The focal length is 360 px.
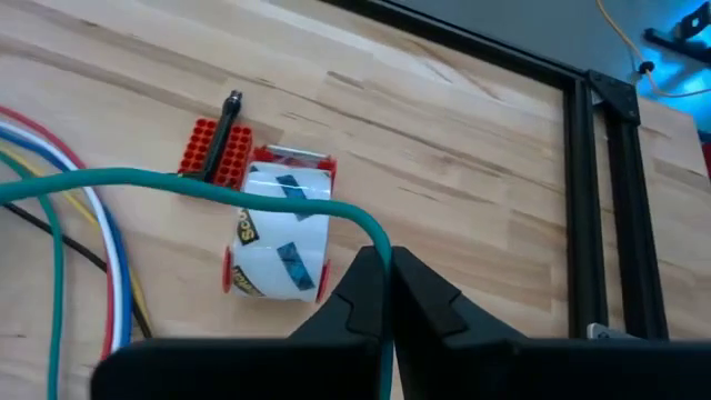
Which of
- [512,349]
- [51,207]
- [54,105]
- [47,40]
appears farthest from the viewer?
[47,40]

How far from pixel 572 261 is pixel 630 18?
8.322 feet

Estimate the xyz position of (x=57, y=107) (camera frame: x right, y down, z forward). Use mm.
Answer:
(-245, -74, 294)

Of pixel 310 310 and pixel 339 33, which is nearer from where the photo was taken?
pixel 310 310

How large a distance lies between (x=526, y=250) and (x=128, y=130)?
361mm

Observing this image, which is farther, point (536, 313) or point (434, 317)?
point (536, 313)

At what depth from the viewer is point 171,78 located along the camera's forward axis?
0.328 meters

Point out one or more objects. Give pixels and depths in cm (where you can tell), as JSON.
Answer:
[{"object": "red toothed clip", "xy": [217, 150], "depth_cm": 28.3}, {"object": "clear tape dispenser", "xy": [281, 236]}]

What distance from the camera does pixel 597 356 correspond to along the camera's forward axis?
3.5 cm

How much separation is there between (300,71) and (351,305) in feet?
1.091

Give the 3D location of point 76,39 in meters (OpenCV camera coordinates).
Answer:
(-0.254, -0.144, 0.325)

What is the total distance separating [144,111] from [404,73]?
0.840ft

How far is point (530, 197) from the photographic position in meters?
0.353

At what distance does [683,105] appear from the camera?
6.078ft

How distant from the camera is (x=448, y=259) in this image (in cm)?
30.7

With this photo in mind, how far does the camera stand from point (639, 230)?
0.337m

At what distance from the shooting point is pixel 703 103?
1892mm

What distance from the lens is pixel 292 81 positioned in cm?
35.4
